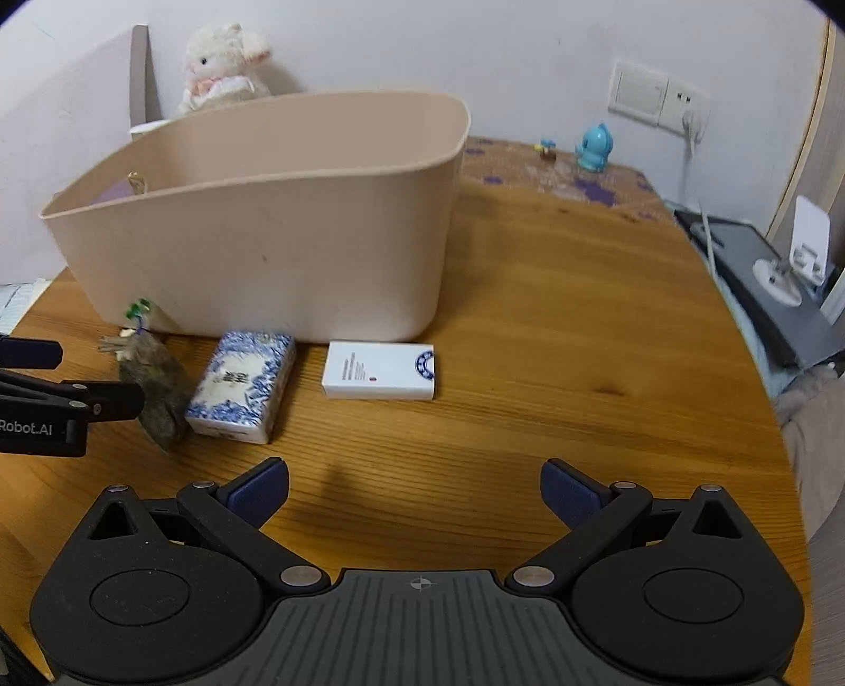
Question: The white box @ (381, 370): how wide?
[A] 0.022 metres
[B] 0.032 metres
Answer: B

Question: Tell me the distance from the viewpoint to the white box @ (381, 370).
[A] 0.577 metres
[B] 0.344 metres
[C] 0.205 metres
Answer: C

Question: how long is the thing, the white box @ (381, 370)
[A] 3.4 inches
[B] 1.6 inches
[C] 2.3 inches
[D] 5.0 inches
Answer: C

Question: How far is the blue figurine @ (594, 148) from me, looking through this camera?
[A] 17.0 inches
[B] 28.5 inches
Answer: A

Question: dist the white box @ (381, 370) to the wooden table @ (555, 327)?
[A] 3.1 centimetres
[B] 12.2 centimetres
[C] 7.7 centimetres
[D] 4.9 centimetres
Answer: B

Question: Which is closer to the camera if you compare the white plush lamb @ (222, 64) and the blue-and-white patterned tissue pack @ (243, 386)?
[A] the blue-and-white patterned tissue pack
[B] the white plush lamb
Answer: A

